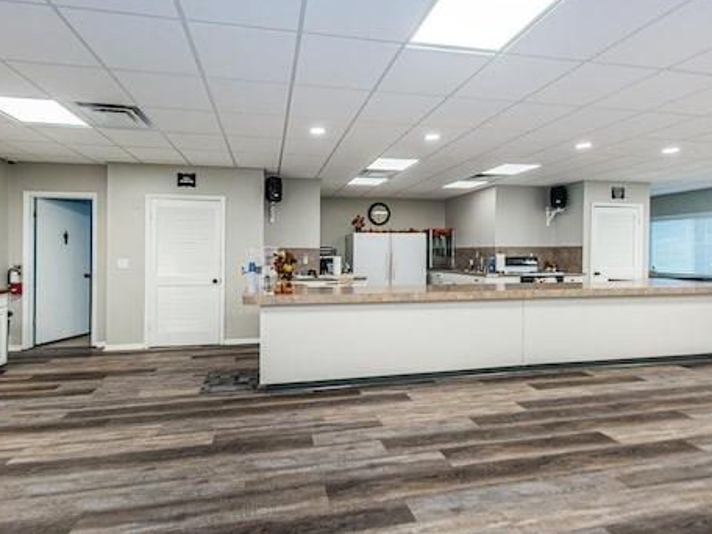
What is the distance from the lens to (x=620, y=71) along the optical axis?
318 cm

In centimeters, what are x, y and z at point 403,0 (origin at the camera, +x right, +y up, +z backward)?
(23, 133, -226)

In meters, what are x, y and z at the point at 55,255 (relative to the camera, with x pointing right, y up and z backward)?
(-4.30, 0.16, -6.04)

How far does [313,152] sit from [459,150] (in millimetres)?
1762

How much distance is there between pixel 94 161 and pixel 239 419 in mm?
4350

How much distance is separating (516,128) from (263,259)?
282cm

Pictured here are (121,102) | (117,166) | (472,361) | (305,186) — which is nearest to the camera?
(121,102)

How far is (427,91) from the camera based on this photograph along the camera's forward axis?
3463mm

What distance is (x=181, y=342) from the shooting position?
19.4 feet

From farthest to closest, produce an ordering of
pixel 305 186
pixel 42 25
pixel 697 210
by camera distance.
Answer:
pixel 697 210 → pixel 305 186 → pixel 42 25

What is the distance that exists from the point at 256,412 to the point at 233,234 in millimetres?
3262

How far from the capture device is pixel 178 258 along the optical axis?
5920mm

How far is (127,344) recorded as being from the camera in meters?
5.72

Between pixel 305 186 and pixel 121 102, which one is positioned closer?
pixel 121 102

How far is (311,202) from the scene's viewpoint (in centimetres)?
709

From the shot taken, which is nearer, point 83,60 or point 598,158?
point 83,60

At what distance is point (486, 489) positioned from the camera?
228 cm

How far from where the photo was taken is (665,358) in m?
5.11

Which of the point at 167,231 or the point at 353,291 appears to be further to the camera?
the point at 167,231

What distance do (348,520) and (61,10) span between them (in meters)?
2.93

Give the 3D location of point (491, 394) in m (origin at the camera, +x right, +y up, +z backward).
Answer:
(1.17, -1.12, -3.87)

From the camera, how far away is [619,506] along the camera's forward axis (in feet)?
7.09

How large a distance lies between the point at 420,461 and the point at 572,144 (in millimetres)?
4164
